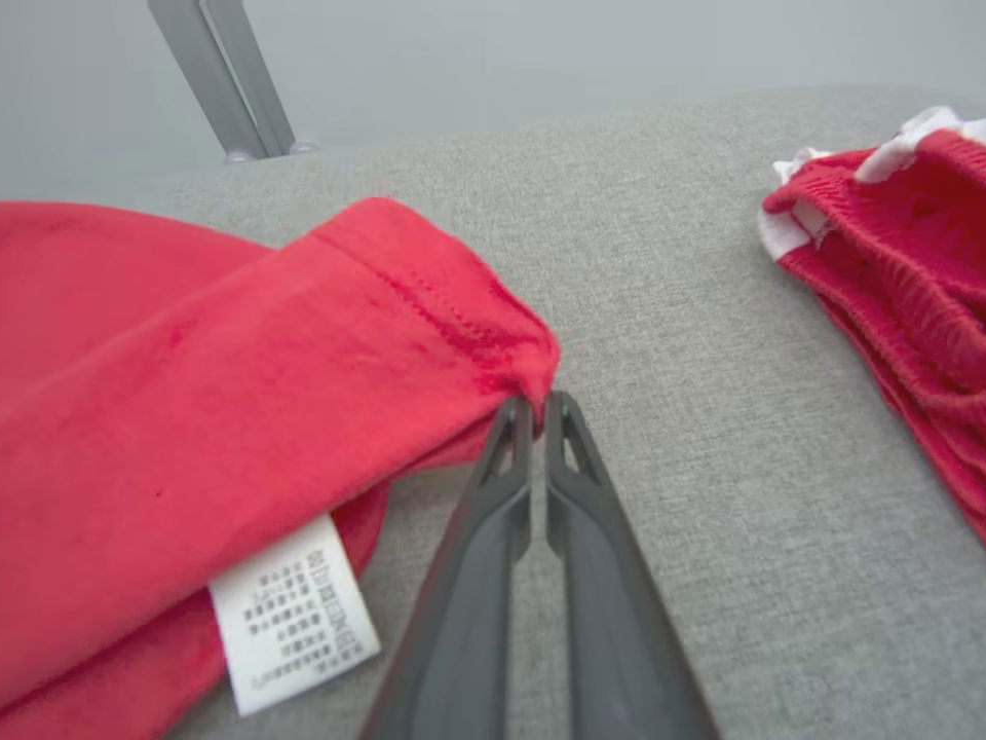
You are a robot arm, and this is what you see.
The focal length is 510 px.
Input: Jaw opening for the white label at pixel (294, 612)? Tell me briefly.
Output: Roughly 0.026 metres.
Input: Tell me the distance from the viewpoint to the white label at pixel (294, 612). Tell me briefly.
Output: Around 0.092 metres.
